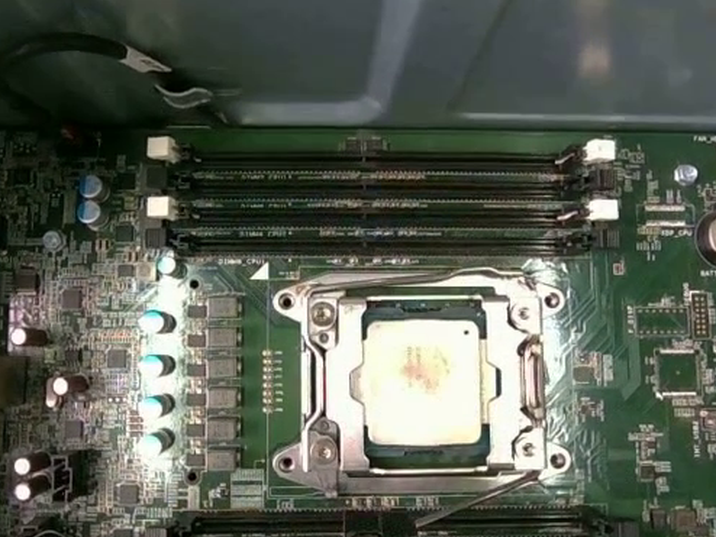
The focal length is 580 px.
From the camera's point of view, which is nearer: point <2, 36> or the cpu cover at <323, 375>?
point <2, 36>
Along the viewing direction, how far away is point <16, 351> (mm)? Leave out the unit.
190
Say the depth of point <67, 165>. Give it in mm. Leave out the unit.
202
Tell me the distance between the camera and point <51, 446>. Give it in mm. Leave out the unit.
187
Camera-to-point <664, 309> range (mm)? Leave out the unit.
209
Where along the depth axis is point <277, 329>, counting from the camera (mm)? Leave out the unit.
198
